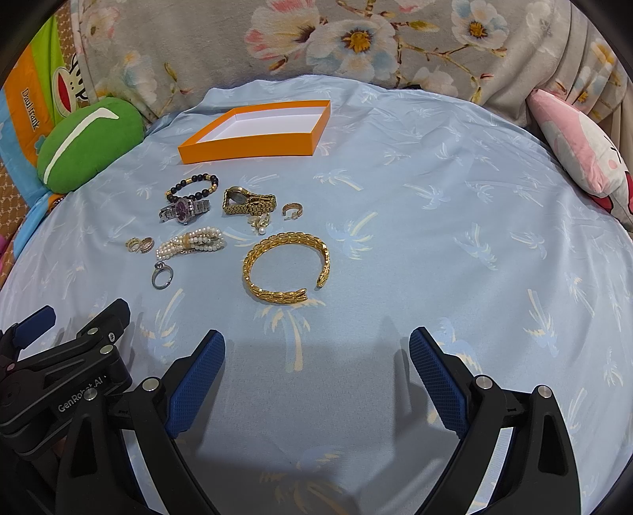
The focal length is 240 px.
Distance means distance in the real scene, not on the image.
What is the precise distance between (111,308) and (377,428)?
163mm

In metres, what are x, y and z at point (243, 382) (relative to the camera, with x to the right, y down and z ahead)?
(-0.040, 0.061, 0.116)

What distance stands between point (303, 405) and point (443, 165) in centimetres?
29.6

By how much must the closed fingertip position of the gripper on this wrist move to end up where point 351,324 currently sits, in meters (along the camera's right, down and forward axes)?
(0.018, -0.004, 0.008)

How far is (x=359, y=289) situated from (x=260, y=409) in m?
0.092

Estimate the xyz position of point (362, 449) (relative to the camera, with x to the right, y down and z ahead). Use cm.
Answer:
(2.1, 8.6, 9.1)

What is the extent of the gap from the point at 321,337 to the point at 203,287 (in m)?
0.089

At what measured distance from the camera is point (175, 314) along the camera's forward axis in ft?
0.472

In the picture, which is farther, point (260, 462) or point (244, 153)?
point (244, 153)

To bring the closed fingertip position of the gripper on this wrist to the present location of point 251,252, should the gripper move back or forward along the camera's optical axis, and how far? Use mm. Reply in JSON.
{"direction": "forward", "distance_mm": 44}

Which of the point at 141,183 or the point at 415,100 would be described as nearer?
the point at 141,183

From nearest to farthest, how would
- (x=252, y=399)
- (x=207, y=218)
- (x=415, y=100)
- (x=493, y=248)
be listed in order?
(x=252, y=399)
(x=493, y=248)
(x=207, y=218)
(x=415, y=100)

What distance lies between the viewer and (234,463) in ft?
0.283

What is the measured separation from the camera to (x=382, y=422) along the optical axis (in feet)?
0.326

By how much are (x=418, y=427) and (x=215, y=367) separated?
10.3 cm

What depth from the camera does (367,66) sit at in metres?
0.436

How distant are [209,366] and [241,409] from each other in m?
0.032

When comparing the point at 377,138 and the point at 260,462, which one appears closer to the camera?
the point at 260,462

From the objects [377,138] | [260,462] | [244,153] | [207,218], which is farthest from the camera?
[377,138]

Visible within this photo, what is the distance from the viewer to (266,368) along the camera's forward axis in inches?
4.79

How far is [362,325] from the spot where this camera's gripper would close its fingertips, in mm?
25

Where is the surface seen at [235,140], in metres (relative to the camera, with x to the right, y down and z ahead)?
(-0.106, -0.161, 0.273)

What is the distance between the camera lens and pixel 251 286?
0.153 metres

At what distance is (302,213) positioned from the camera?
207mm

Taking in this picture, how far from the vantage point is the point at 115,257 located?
7.30 inches

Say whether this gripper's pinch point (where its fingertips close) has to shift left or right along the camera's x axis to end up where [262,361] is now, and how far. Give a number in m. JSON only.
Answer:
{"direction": "left", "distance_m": 0.031}

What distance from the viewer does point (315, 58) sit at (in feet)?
1.401
